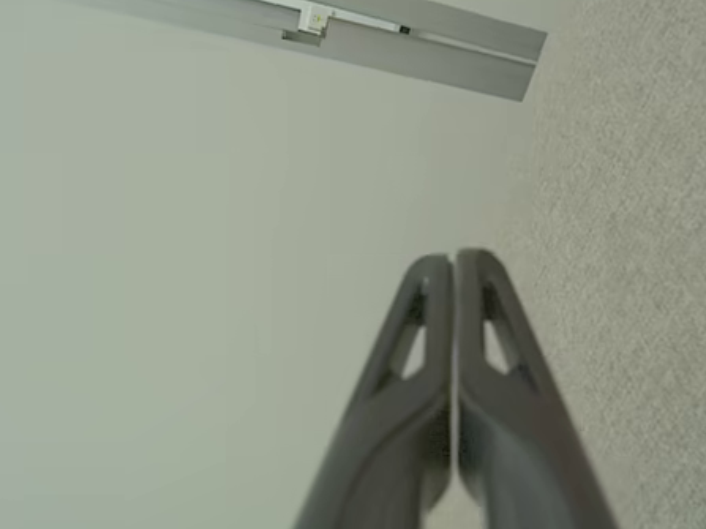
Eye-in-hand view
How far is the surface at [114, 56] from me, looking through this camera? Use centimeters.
roughly 71.5 cm
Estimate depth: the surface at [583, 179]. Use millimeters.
roughly 313 mm
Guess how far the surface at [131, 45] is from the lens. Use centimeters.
roughly 70.8 cm
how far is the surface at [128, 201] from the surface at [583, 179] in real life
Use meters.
roughly 0.593 m
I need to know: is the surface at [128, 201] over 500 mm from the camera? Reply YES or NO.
YES
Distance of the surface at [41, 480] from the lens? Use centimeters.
roughly 106.5 cm
